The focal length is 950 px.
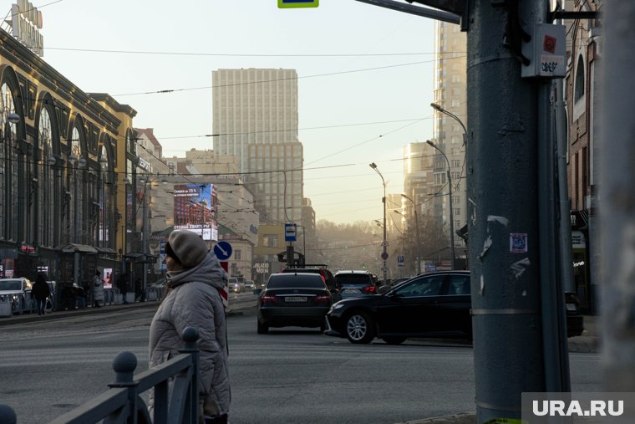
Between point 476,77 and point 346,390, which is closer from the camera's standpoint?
point 476,77

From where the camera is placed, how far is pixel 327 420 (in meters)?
9.33

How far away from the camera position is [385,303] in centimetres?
1961

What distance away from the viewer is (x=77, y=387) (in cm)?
1212

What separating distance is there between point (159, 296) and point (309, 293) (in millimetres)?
53322

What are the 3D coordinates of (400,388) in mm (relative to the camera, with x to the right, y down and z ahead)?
(1038, 2201, 11906)

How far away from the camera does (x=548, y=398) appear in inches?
181

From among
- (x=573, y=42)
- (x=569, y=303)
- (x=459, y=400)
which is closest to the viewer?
(x=459, y=400)

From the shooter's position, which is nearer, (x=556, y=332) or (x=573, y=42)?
(x=556, y=332)

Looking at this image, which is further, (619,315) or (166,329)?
(166,329)

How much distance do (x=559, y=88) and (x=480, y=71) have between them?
2051 centimetres

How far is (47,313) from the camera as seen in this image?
1720 inches

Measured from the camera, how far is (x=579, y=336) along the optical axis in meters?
23.0

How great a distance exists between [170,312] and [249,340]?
1552cm

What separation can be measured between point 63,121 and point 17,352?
53863mm

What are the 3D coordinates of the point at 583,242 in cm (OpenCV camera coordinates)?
(979, 114, 3509)

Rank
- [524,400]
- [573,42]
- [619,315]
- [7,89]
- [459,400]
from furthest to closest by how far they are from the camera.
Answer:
[7,89] → [573,42] → [459,400] → [524,400] → [619,315]

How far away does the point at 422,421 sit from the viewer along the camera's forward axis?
28.0 ft

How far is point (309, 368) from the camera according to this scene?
562 inches

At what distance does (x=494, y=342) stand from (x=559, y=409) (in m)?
0.48

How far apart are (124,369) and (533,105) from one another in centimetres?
247

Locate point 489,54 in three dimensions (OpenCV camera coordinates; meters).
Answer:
(0.87, -0.79, 4.81)

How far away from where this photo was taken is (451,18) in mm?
8461
